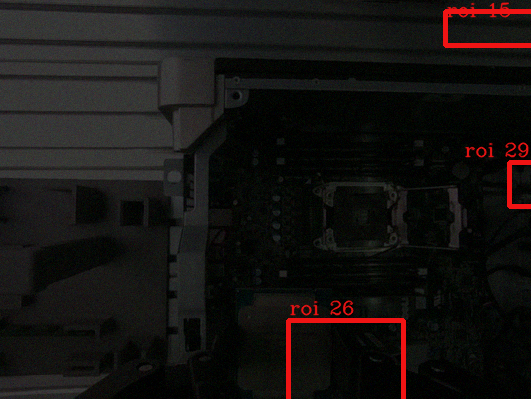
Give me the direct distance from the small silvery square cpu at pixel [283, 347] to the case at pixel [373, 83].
6.5 inches.
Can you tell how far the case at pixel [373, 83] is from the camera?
8.2 inches.
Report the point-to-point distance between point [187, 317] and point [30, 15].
15.1 inches.
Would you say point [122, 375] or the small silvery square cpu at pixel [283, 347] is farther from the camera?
The small silvery square cpu at pixel [283, 347].
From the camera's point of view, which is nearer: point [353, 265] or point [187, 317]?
Point [187, 317].
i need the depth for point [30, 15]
14.1 inches.
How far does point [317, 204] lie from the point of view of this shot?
14.0 inches.
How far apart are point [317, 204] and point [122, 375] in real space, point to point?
11.0 inches.
